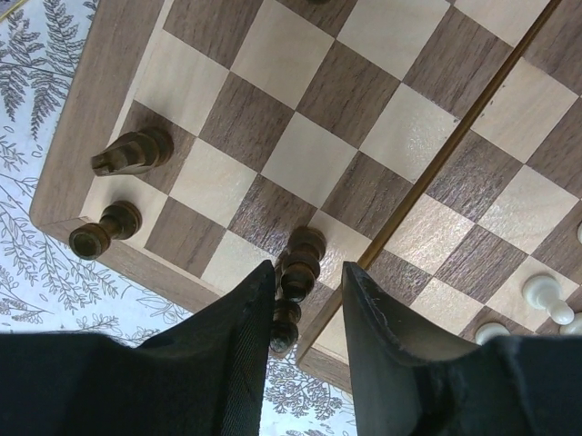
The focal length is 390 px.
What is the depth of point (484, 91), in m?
0.149
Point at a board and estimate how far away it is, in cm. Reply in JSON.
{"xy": [311, 99], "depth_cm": 15.5}
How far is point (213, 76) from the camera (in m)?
0.155
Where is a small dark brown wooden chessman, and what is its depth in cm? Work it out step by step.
Location: (118, 224)
Opposite edges: (75, 252), (136, 209)
Size in pixels = sqrt((136 - 75)^2 + (252 - 209)^2) = 75 px
Real size ≈ 3.2 cm
Depth = focal length * real size / size in pixels = 390 * 3.2 / 75 = 16.6 cm
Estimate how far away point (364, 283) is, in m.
0.114
